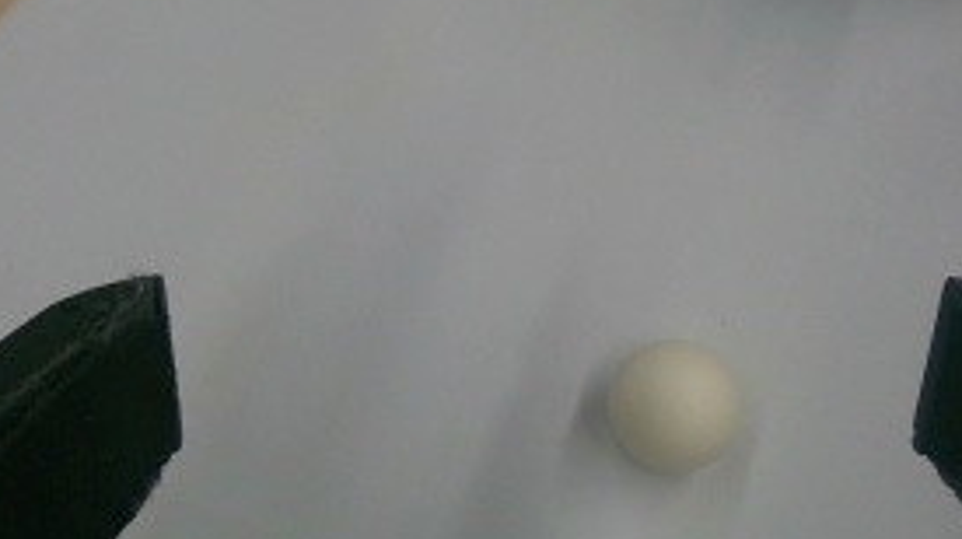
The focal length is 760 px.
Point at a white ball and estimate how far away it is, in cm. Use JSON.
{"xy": [676, 407], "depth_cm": 22.3}
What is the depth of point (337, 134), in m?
0.334
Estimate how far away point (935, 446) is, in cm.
8.7
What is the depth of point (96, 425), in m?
0.070
